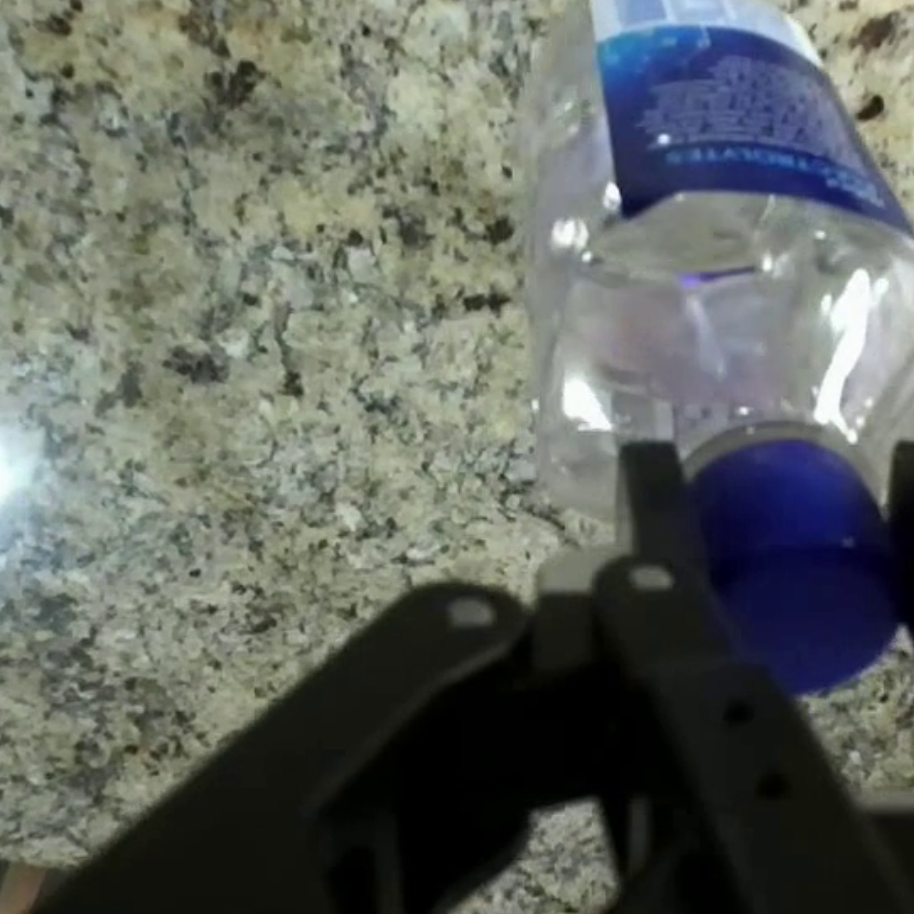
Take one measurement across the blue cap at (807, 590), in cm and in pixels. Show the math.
Physical size ≈ 3.4 cm
Edges: (772, 441), (830, 687)
Size in the image = √((830 − 772)² + (687 − 441)²) = 253 px
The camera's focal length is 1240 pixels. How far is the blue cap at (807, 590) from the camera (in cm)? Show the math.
Distance = focal length × physical size / size in the image = 1240 × 3.4 / 253 = 16.7 cm
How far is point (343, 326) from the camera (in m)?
0.419
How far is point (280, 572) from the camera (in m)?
0.483
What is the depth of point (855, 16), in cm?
36.5
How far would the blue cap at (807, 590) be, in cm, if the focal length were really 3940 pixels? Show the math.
Distance = focal length × physical size / size in the image = 3940 × 3.4 / 253 = 52.9 cm
